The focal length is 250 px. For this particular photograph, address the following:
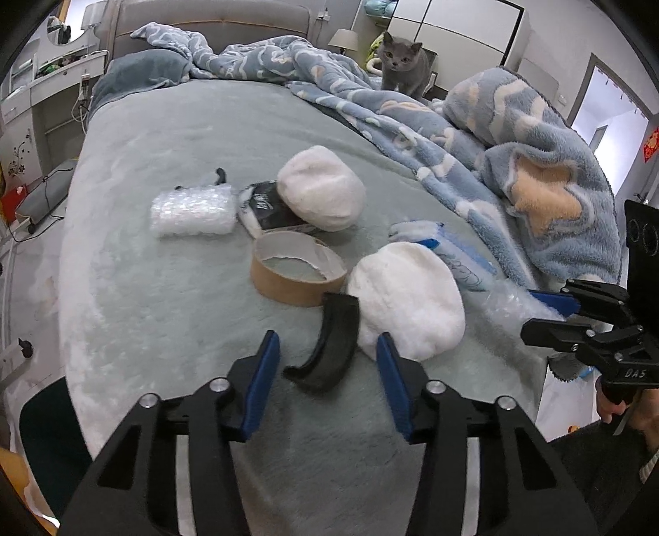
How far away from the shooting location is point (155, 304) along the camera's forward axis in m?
0.121

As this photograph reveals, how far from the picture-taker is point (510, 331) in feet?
0.416

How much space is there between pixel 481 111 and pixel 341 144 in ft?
0.695

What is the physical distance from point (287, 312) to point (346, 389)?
2.09 inches

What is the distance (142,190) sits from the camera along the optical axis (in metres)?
0.186

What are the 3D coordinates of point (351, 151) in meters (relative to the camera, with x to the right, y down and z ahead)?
(0.034, -0.171, 0.329)

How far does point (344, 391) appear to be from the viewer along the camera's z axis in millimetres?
116

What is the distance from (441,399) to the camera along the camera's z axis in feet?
0.223

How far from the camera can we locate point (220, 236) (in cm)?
16.7

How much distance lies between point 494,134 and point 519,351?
27.3cm

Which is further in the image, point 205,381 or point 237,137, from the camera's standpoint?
point 237,137

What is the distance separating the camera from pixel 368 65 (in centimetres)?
141.3

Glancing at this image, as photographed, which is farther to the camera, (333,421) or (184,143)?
(184,143)

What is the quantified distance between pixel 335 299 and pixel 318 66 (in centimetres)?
67.9

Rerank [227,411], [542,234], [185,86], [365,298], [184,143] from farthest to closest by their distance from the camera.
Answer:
[185,86]
[184,143]
[542,234]
[365,298]
[227,411]

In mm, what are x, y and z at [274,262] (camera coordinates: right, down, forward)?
(-35, -7, 163)

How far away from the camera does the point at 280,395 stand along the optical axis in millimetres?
108
